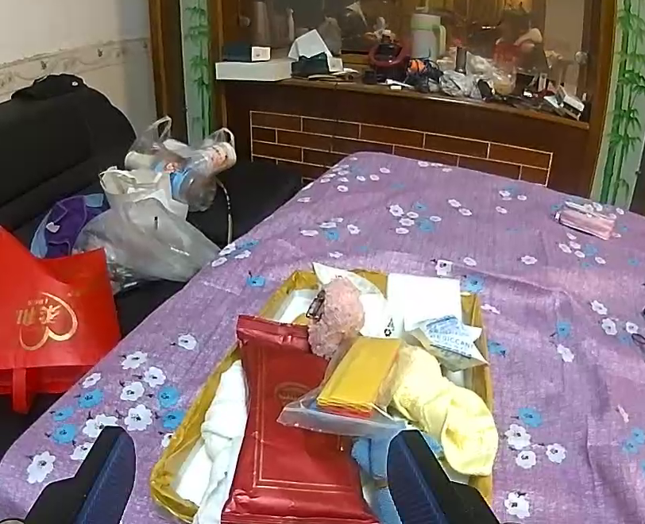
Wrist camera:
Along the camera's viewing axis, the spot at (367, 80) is 4.7 feet out.
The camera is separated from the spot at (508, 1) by 4.3 feet.
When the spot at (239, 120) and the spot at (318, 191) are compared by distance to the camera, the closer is the spot at (318, 191).
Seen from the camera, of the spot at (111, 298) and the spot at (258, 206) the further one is the spot at (258, 206).
